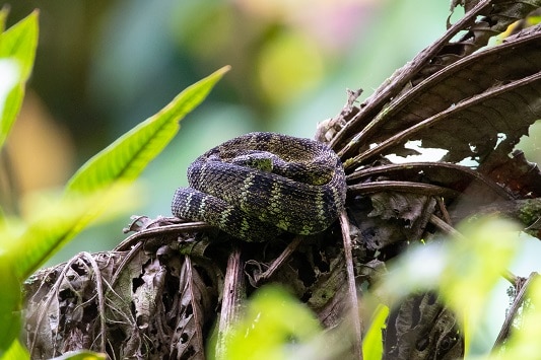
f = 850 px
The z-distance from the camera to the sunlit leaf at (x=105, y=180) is 43.2 centimetres.
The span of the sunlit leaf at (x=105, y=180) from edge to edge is 2.8 centimetres.
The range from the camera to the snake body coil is 69.5 centimetres.
